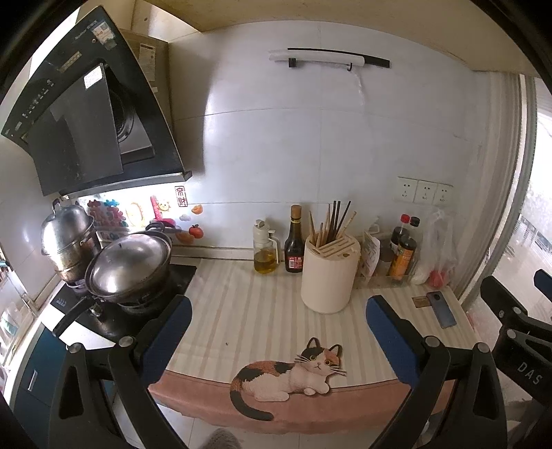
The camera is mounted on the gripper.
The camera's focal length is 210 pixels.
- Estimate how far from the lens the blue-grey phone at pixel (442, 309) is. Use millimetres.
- 524 mm.
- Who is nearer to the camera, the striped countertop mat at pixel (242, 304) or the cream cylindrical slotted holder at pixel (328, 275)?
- The cream cylindrical slotted holder.
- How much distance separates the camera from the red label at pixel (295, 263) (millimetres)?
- 705 mm.
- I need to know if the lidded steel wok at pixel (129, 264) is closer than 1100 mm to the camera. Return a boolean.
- True
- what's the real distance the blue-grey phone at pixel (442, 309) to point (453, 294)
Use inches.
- 4.6 in.
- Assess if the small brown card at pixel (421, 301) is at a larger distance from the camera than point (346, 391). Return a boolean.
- True
